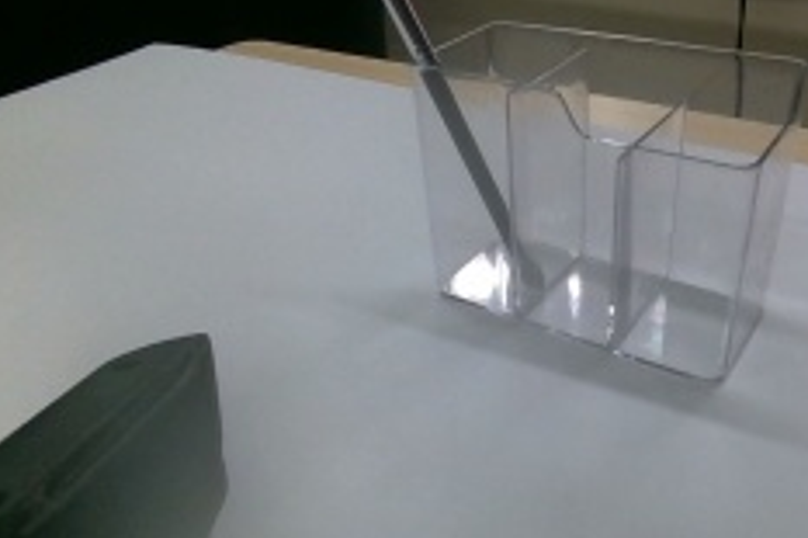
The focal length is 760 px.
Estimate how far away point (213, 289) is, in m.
0.34
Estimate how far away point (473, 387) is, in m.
0.28
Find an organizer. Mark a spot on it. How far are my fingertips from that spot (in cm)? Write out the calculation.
Where the fingertips would meet: pixel (557, 358), depth ≈ 11.2 cm
Organizer: pixel (660, 237), depth ≈ 24.8 cm
Forward = object depth − fingertip depth = 24.8 − 11.2 = 13.6 cm
Right of the fingertips ≈ 4.5 cm
Down from the fingertips ≈ -3.2 cm
Straight-line distance = √(forward² + right² + down²) = √(13.6² + 4.5² + (-3.2)²) = 14.7 cm
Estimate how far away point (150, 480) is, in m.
0.07
